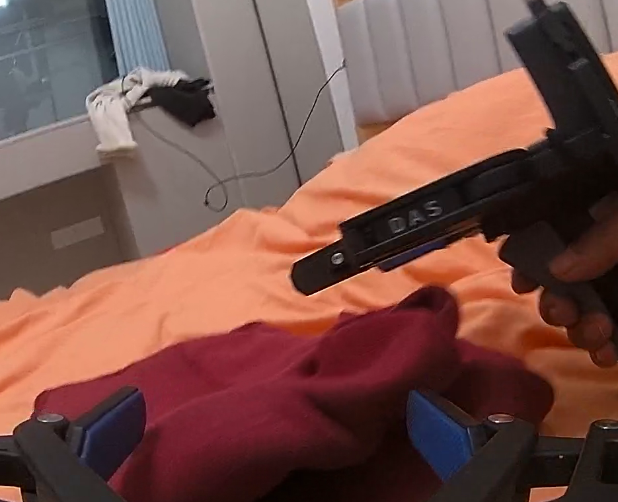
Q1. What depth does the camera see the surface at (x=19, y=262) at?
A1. Approximately 2.034 metres.

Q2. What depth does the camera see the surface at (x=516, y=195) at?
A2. Approximately 0.196 metres.

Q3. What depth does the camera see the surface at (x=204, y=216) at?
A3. Approximately 1.925 metres.

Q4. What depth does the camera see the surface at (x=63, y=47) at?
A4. Approximately 2.311 metres.

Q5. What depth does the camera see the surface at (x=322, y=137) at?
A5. Approximately 2.181 metres.

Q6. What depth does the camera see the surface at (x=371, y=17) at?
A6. Approximately 1.481 metres.

